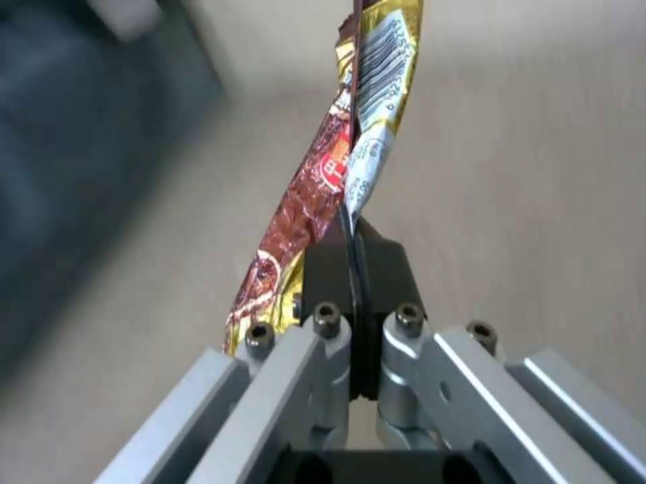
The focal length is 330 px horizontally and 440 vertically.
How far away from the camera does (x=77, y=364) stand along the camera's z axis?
0.537 meters

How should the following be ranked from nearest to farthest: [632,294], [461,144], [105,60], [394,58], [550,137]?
[394,58] < [632,294] < [550,137] < [461,144] < [105,60]

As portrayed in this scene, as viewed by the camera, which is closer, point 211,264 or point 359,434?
point 359,434

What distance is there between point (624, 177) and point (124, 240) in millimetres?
808

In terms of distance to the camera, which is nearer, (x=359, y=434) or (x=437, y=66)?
(x=359, y=434)

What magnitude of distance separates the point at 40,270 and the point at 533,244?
72.9 centimetres

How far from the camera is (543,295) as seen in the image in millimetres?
301

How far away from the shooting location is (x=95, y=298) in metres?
0.624

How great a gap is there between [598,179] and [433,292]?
19.3cm

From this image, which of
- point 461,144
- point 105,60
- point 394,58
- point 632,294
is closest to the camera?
point 394,58

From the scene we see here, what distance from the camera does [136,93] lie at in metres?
0.662

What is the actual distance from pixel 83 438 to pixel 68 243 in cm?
27.6

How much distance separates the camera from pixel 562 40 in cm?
47.5

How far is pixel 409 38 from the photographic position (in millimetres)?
132

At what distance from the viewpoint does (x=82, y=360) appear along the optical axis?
0.538 metres

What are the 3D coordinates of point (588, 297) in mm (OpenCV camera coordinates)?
(230, 36, 284)

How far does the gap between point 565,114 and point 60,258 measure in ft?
2.623

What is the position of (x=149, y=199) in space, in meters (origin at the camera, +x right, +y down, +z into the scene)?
(-0.385, -0.071, 0.726)

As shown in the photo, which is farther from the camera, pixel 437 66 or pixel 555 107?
pixel 437 66

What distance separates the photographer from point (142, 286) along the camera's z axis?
0.581 m

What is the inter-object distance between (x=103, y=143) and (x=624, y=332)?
0.767 metres

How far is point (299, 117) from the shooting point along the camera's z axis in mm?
688

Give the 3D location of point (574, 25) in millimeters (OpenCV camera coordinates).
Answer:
(354, -230, 462)
